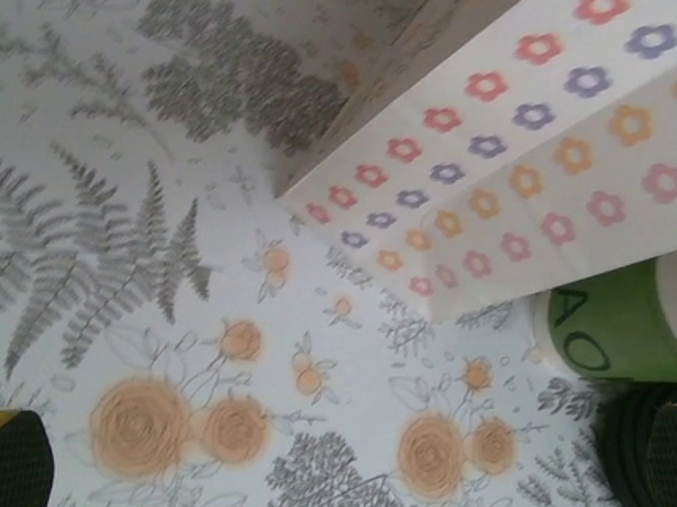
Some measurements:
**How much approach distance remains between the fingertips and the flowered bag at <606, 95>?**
13.4 cm

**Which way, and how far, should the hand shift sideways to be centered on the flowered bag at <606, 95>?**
right by 8.9 cm

